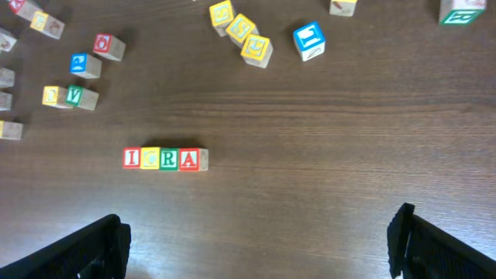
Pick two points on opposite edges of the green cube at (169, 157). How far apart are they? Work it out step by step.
Actual size ≈ 3.0 cm
Edge pixels: (169, 149), (169, 170)
Size in the image = 170 − 149 = 21 px
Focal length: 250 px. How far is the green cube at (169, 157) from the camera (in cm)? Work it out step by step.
Depth = focal length × actual size ÷ size in the image = 250 × 3.0 ÷ 21 = 35.7 cm
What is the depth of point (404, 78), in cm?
30.8
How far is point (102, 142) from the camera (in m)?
0.411
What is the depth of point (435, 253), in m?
0.070
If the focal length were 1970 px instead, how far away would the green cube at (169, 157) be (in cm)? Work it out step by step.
Depth = focal length × actual size ÷ size in the image = 1970 × 3.0 ÷ 21 = 281.4 cm
